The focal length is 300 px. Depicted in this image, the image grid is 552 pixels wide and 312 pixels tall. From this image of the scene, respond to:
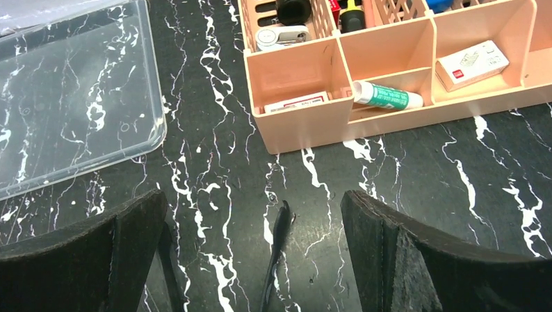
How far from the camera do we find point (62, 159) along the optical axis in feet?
1.164

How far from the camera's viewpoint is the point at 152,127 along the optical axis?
0.356 m

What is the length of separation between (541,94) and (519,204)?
0.108 metres

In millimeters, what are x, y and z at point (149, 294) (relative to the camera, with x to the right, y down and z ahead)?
(-125, 136, 290)

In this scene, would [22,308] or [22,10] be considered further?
[22,10]

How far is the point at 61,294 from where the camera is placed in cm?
7.1

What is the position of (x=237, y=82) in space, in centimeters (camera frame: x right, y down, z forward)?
(-4.7, -8.9, 36.6)

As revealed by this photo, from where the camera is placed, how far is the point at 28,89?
0.400 m

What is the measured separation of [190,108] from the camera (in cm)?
36.0

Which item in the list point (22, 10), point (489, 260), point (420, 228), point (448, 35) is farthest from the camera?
point (22, 10)

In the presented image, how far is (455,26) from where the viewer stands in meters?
0.276

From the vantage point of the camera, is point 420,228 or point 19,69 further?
point 19,69

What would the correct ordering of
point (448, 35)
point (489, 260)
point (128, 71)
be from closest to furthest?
point (489, 260) → point (448, 35) → point (128, 71)

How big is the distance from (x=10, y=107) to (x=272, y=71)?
1.214 ft

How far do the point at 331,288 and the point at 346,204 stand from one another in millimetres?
163

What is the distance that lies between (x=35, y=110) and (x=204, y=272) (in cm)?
31.6

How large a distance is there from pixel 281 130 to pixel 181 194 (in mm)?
135

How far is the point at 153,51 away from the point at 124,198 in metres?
0.198

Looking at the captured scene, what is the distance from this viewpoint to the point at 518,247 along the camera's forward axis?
0.881ft

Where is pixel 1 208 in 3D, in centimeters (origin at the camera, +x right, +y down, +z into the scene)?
(-32.3, 6.2, 34.2)

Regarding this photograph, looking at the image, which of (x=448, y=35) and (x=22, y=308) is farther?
(x=448, y=35)

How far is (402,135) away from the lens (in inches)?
12.50

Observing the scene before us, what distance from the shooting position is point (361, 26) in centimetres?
35.7
